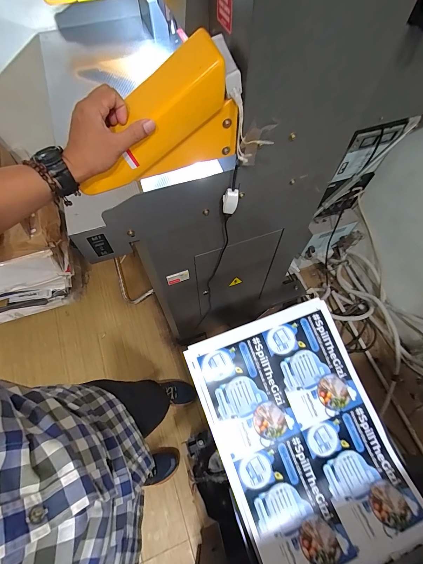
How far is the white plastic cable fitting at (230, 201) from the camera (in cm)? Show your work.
Edges: (231, 188), (227, 215)
Real span ≈ 5.3 cm
Span in pixels = √((231 - 227)² + (215 - 188)²) = 27 px
Focal length ≈ 280 px
Distance = focal length × real span / span in pixels = 280 × 5.3 / 27 = 55.0 cm
